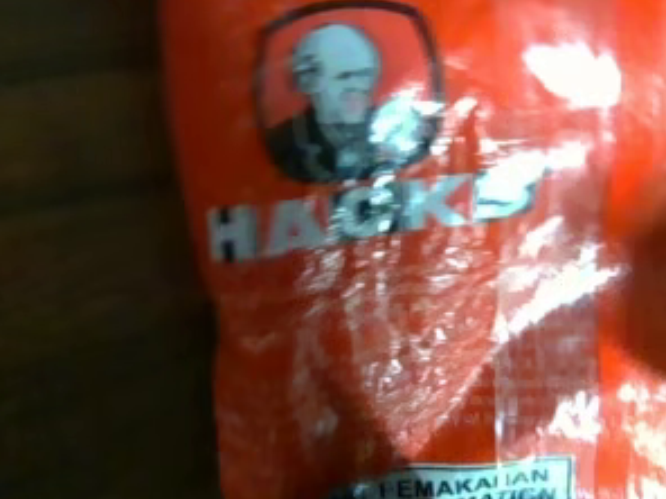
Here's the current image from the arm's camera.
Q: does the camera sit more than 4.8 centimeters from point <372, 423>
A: Yes.
